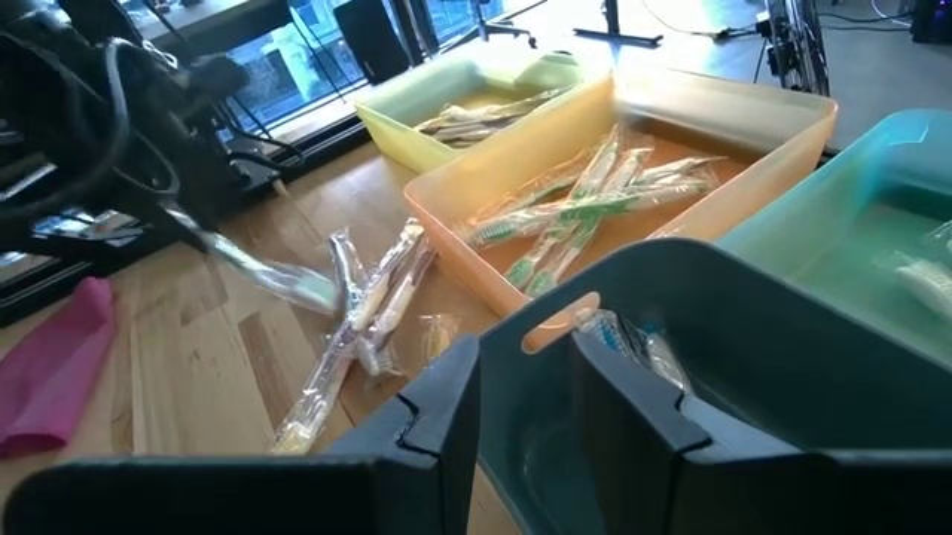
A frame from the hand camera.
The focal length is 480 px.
[request] How far forward must the end effector still travel before its fingertips draw level with the orange bin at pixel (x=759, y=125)? I need it in m. Round it.
[reply] around 0.29 m
[request] The orange bin sideways from the fingers: how far? I need it in m. Round it.
[reply] right: 0.20 m
